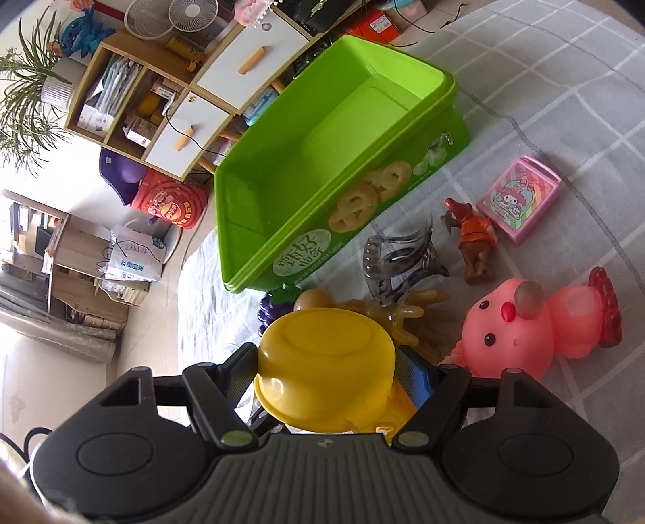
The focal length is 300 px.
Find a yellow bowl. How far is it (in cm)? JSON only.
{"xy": [327, 371], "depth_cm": 11.1}
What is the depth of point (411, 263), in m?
0.170
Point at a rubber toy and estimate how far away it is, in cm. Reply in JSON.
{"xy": [532, 327], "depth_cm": 11.0}
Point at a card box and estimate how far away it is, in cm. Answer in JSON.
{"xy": [520, 200], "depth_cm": 15.8}
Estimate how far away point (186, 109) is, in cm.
87.3
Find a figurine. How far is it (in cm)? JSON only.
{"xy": [474, 242], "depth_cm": 16.9}
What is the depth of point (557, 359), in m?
0.129
